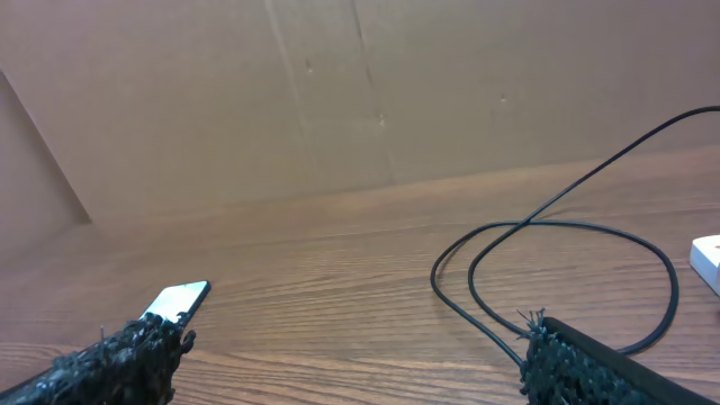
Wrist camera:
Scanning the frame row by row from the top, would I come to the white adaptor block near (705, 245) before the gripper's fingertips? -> Yes
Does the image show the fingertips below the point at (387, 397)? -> No
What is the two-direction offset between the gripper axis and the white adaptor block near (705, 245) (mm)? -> Right by 283 mm and down by 84 mm
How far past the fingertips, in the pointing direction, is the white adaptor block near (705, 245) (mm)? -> About 184 mm
